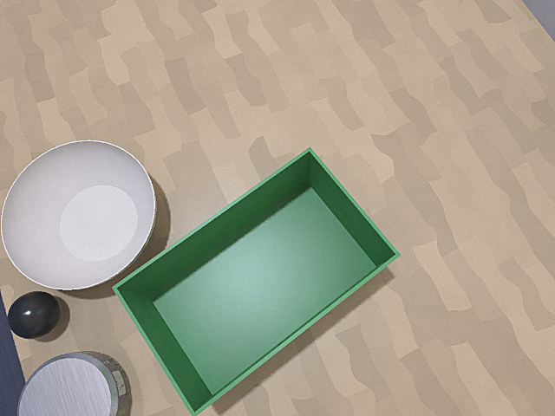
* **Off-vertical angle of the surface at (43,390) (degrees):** 90
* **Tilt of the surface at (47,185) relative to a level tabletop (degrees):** 50
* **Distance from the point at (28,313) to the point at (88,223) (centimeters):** 10.1
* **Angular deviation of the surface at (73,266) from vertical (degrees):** 50
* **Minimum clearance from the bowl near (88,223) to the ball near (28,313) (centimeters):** 1.2
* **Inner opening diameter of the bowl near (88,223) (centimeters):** 14.0
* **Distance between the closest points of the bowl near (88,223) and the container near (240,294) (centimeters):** 1.8
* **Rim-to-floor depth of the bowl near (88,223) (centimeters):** 4.3
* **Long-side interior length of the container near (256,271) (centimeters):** 19.3
